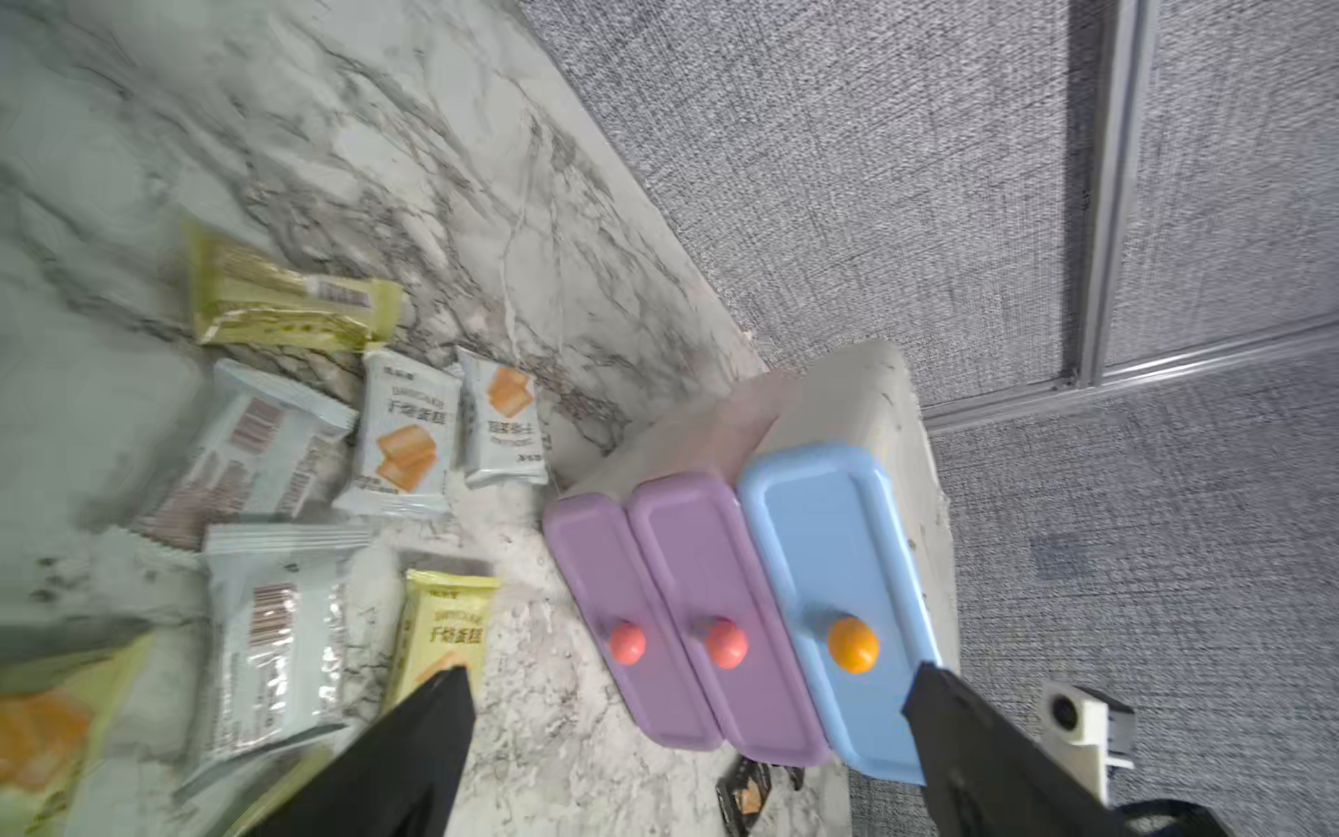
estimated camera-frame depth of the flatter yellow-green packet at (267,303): 196 millimeters
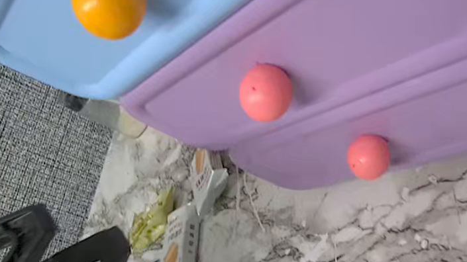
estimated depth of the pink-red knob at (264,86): 175 millimeters
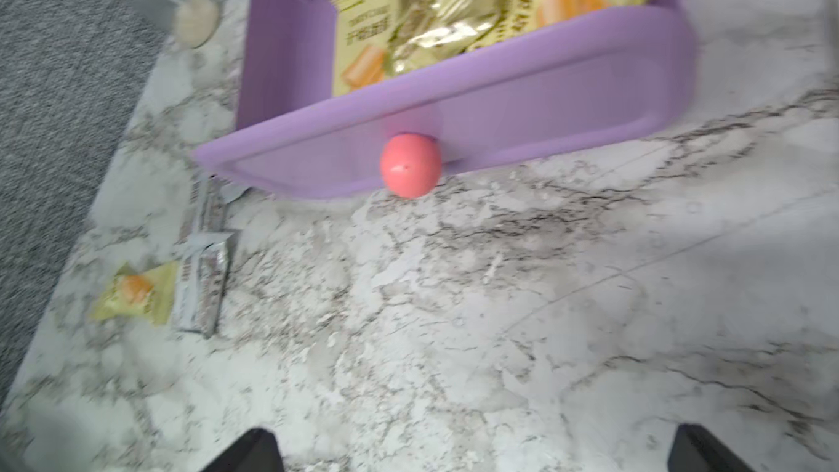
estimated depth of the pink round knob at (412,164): 153 millimeters
